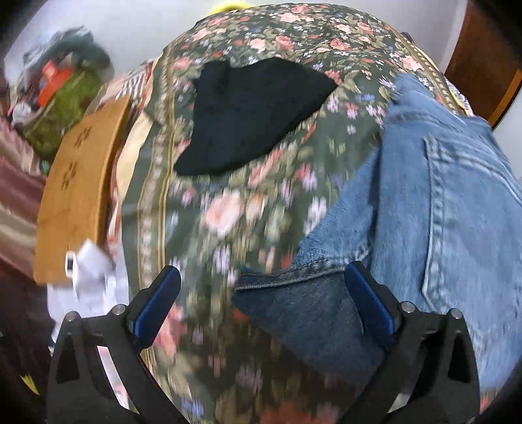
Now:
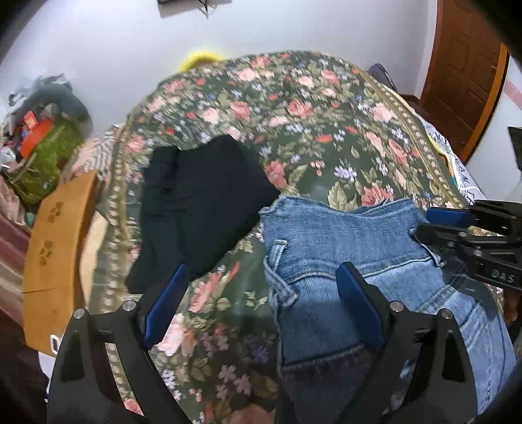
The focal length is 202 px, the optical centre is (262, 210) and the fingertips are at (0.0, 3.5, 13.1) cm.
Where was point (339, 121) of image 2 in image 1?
[377, 55]
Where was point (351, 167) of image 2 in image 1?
[391, 82]
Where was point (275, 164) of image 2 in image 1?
[330, 72]
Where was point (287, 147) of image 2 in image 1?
[338, 62]
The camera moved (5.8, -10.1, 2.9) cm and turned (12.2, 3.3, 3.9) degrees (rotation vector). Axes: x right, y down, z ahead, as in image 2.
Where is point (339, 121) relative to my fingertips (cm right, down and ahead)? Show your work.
Match in image 1: (377, 55)
Lens distortion: too large to triangulate
Depth by eye ≈ 28.2 cm
Right of the camera ≈ 12.3 cm
Down from the camera ≈ -14.1 cm
Offset = (right, down, depth) - fingertips = (12.3, -14.1, 28.2) - (0.0, 3.5, 13.1) = (12.3, -17.6, 15.1) cm
Would closing now pinch that exact spot? no
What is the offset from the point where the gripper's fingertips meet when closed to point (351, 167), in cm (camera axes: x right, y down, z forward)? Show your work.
Match in image 1: (391, 82)
Lens distortion: too large to triangulate
Depth by eye ≈ 22.4 cm
Right of the camera ≈ 10.9 cm
Down from the camera ≈ -5.2 cm
Offset = (right, down, depth) - fingertips = (10.9, -5.2, 22.4) - (0.0, 3.5, 13.1) = (10.9, -8.7, 9.3) cm
Would closing now pinch that exact spot? no
